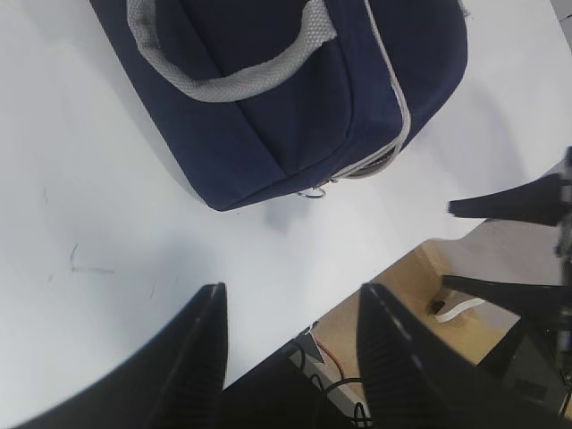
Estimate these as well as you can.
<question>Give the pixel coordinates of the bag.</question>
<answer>(286, 97)</answer>
